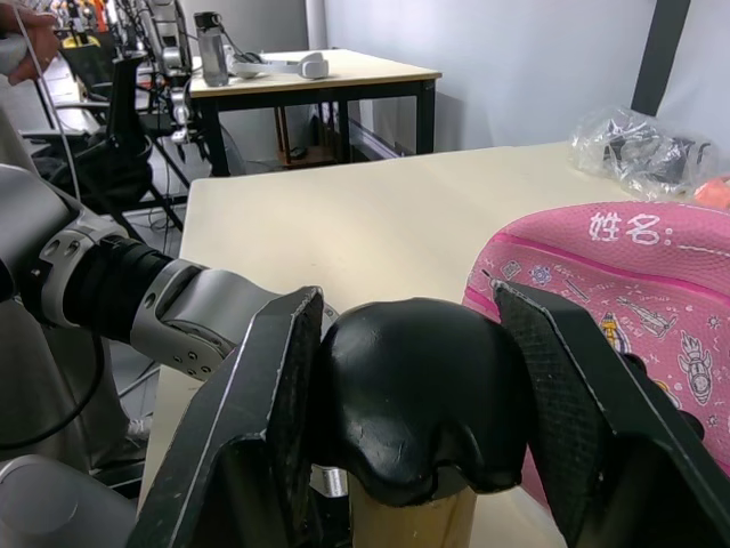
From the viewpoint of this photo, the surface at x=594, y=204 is 0.222 metres away.
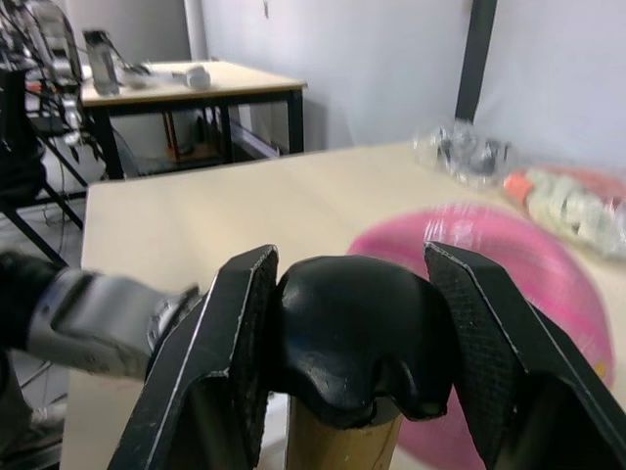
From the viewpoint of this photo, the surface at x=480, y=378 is 0.066 metres away.
